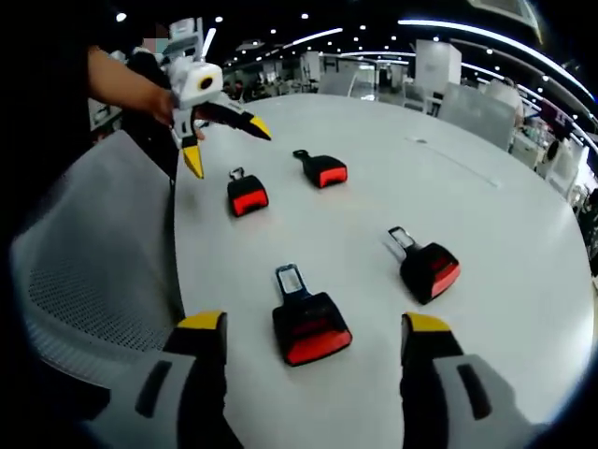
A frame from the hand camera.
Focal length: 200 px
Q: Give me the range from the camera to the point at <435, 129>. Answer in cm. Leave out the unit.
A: 59.9
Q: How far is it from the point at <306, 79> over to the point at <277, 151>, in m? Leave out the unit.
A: 6.157
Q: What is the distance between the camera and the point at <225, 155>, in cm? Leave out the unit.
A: 43.8
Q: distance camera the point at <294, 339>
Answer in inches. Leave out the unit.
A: 4.6
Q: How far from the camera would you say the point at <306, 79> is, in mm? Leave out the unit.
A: 4741
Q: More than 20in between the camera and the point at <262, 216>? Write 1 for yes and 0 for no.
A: 0
